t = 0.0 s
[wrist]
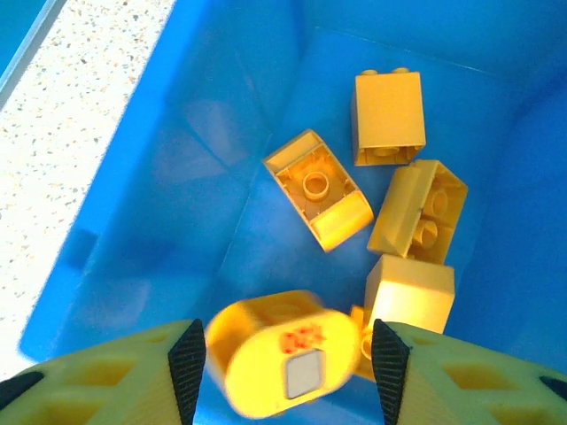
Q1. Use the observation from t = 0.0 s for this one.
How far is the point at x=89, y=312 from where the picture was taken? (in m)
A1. 0.10 meters

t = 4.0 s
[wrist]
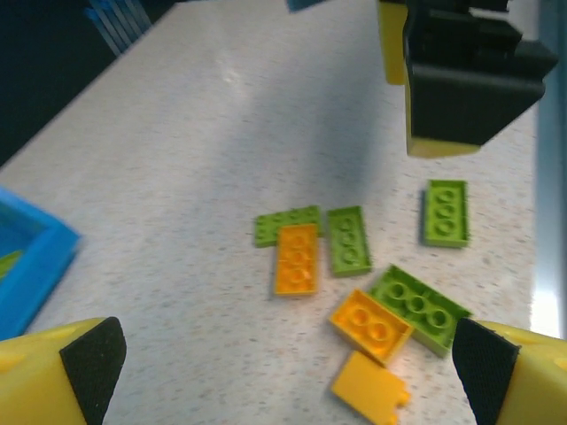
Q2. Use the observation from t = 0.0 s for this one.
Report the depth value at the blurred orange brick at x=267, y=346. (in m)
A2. 0.13 meters

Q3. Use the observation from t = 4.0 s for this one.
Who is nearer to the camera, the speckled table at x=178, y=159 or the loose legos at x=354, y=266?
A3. the loose legos

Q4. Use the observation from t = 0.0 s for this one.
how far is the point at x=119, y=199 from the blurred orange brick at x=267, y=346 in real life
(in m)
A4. 0.08 meters

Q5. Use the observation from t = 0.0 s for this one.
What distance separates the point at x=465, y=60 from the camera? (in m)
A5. 0.19 meters

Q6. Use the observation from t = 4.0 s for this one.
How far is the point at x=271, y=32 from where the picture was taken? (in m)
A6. 0.59 meters

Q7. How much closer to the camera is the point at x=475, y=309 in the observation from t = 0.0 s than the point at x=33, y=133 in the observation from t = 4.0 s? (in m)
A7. 0.42 meters

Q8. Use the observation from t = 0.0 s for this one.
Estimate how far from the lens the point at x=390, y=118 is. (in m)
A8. 0.17 meters

